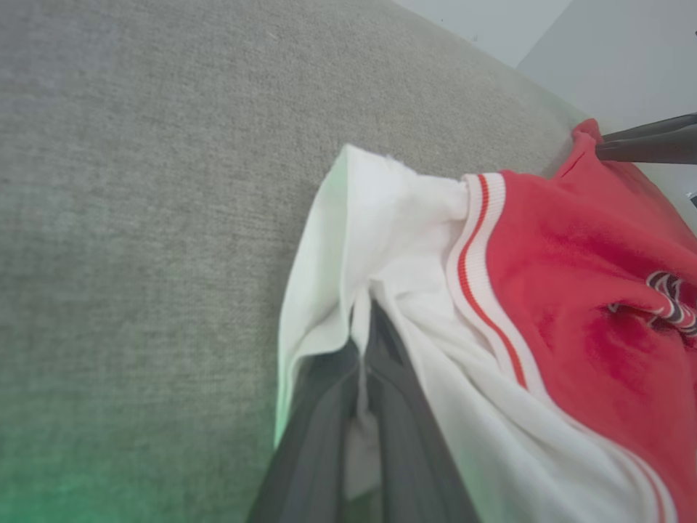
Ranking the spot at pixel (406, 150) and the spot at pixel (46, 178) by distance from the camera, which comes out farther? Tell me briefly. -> The spot at pixel (406, 150).
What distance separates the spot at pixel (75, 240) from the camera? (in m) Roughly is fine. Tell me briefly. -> I'd estimate 0.07 m.
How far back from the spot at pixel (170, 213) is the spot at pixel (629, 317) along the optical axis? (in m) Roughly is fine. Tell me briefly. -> Around 0.06 m deeper.
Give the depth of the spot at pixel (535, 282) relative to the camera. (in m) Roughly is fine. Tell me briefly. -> Estimated at 0.12 m.
